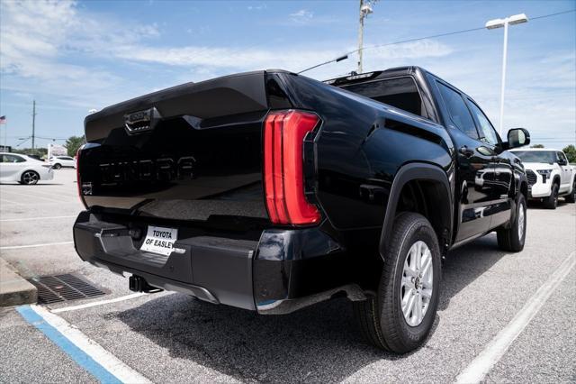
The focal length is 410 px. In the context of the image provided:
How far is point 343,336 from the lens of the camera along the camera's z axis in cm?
278

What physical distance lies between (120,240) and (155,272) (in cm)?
54

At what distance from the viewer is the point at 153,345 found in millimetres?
2670

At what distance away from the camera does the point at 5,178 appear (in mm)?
18672

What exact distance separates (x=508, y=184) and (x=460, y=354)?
3.04 meters

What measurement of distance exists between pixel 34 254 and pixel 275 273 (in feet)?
15.7

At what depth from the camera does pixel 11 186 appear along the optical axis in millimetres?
18281

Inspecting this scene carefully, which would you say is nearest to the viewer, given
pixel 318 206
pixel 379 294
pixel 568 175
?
pixel 318 206

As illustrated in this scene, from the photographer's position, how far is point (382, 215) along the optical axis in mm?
2236

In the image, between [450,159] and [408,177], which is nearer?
[408,177]

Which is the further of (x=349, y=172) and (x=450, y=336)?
(x=450, y=336)

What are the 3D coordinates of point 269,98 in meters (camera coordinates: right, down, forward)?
(-0.08, -0.42, 1.85)

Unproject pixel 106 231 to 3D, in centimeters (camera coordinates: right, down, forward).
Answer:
(-114, 25, 261)

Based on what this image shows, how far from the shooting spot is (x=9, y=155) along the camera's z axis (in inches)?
731

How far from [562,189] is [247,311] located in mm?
13894

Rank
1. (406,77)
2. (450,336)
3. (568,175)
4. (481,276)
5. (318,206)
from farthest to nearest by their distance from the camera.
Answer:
(568,175) → (481,276) → (406,77) → (450,336) → (318,206)

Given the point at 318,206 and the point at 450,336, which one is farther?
the point at 450,336

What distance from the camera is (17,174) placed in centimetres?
1883

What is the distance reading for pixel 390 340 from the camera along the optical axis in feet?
7.73

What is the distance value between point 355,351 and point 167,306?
1.68m

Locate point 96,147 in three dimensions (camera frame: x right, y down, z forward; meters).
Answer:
(-1.30, -0.30, 2.82)

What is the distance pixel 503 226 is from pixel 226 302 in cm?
453

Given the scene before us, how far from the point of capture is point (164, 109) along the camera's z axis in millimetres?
2221
